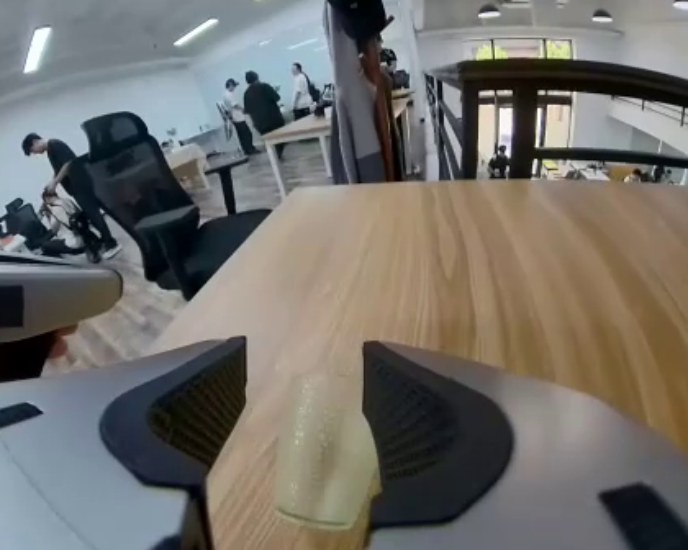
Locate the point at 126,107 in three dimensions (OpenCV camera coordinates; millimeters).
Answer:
(-4048, -3020, 2827)

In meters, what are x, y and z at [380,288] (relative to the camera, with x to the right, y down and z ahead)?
(0.047, 0.018, 0.325)

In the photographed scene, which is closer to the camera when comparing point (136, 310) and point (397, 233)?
point (397, 233)

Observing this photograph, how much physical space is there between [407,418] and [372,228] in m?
0.374

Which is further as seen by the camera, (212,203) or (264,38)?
(264,38)

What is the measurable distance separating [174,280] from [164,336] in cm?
66.7

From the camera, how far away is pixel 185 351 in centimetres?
7.8

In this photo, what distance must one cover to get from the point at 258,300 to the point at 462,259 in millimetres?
291

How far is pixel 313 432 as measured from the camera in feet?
0.680

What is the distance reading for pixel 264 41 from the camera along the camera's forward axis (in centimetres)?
334.4

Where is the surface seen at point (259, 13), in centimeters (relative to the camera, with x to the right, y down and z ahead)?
(-143.6, -495.2, 289.9)

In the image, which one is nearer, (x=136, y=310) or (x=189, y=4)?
(x=136, y=310)

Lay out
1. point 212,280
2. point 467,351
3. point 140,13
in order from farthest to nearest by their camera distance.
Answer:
1. point 140,13
2. point 212,280
3. point 467,351

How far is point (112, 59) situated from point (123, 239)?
364.8 centimetres

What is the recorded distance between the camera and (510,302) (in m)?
0.275

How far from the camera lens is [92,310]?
0.320ft

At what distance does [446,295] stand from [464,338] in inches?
2.40

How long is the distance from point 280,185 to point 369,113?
4.291 feet

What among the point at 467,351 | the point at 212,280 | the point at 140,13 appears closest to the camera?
the point at 467,351

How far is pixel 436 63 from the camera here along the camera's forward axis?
4459mm

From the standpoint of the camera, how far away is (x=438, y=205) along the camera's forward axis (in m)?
0.456

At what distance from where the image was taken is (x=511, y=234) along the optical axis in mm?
359

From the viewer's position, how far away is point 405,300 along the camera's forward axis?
0.306 meters
